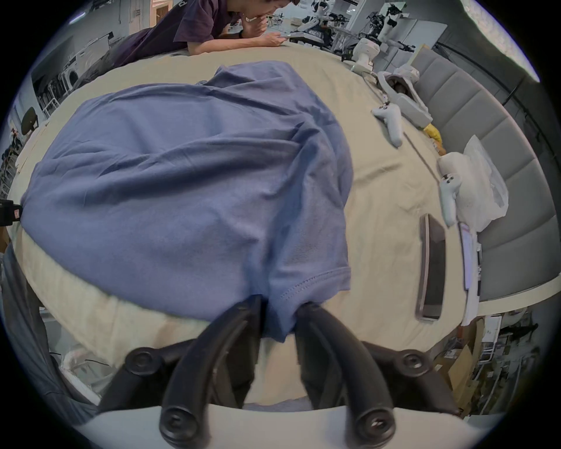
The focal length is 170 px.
> I want to know how far the point at (x=285, y=277) is from the camera.
111 millimeters.
> From where this photo was taken, how far away is the point at (x=232, y=270)?
120 millimeters.
> Depth estimate for the point at (x=352, y=361), please.
44 millimeters.
> What's the spatial distance between the point at (x=183, y=127) and the point at (x=325, y=122)?
179 millimeters.
